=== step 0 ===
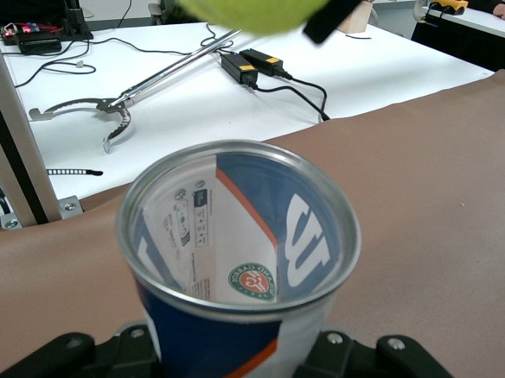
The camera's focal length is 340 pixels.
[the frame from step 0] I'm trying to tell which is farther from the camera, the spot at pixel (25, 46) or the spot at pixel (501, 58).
The spot at pixel (501, 58)
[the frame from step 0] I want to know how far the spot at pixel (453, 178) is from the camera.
52.5 cm
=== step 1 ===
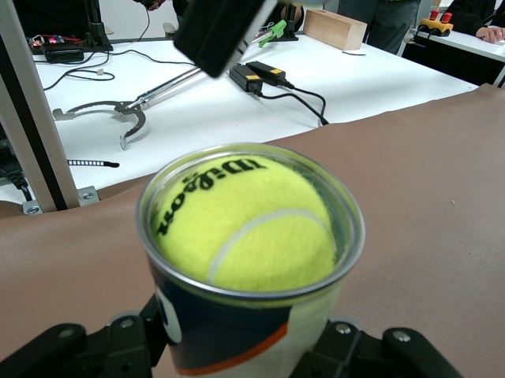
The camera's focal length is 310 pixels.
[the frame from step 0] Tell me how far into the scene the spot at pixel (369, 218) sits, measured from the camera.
43.5 cm
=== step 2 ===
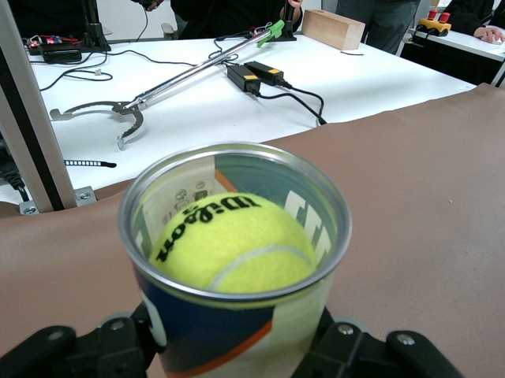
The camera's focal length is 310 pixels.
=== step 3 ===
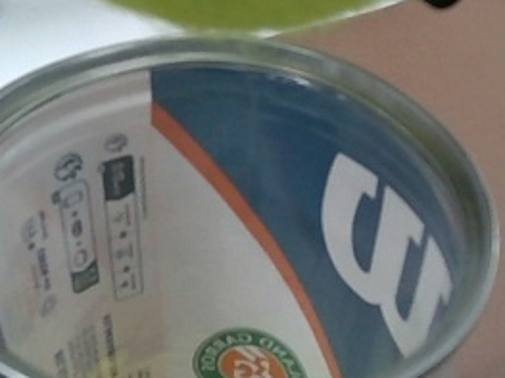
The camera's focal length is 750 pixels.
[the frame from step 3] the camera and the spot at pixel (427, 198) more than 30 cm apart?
No
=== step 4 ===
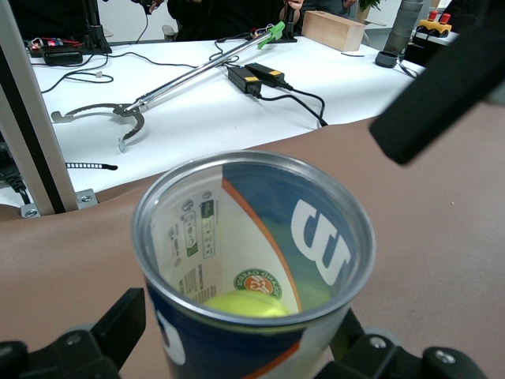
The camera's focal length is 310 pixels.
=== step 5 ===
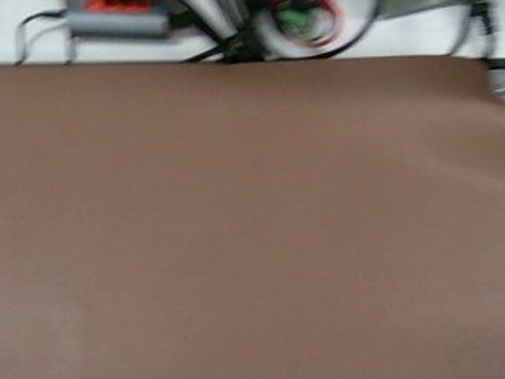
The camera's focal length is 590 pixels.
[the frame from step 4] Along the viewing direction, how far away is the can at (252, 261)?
17.0 cm
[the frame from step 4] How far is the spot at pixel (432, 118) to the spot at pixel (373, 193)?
34.0 cm
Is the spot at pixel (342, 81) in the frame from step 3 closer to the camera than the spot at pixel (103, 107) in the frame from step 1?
Yes
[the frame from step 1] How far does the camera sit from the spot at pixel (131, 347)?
9.4 cm
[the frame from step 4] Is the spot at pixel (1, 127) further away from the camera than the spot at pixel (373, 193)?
No
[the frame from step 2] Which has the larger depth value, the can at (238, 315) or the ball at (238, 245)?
The ball
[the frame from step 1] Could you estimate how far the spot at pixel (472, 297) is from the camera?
33.7 cm
